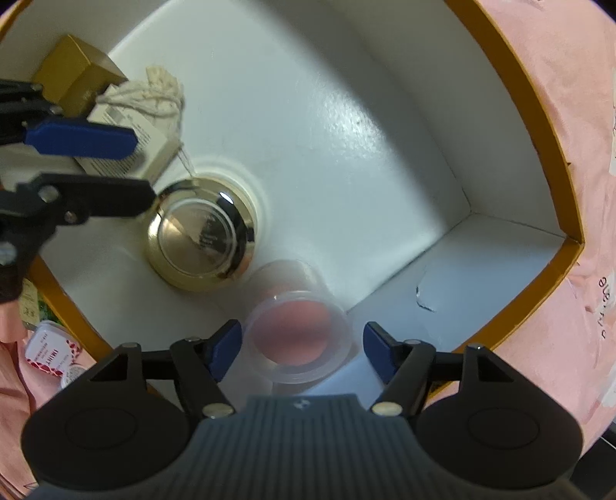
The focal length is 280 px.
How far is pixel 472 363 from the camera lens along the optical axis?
0.07 metres

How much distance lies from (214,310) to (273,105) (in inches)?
5.90

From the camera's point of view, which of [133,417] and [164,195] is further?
[164,195]

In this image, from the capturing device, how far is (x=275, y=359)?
12.8 centimetres

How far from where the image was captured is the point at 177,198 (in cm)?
15.8

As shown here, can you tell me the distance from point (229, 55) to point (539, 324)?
0.936ft

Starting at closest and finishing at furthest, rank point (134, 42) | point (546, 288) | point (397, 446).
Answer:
point (397, 446)
point (546, 288)
point (134, 42)

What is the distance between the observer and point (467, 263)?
0.16 meters

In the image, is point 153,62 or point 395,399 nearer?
point 395,399

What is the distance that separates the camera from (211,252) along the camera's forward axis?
0.17 metres

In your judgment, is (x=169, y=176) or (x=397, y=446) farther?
(x=169, y=176)

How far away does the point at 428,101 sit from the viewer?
15.2 cm

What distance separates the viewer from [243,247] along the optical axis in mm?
173

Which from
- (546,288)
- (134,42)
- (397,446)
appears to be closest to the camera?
(397,446)

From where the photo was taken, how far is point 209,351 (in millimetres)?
92

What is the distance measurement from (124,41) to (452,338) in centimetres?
30.1

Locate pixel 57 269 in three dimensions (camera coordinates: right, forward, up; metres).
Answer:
(-0.113, 0.097, -0.004)

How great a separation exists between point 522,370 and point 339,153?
198 mm

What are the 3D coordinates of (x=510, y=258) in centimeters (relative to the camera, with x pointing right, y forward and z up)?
(11.8, 13.5, 0.0)

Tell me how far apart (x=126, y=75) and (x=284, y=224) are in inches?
6.73

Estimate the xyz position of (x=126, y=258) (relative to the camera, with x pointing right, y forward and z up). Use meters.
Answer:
(-0.109, 0.154, 0.001)

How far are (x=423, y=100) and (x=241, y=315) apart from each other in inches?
7.73

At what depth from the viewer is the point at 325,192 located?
7.58 inches
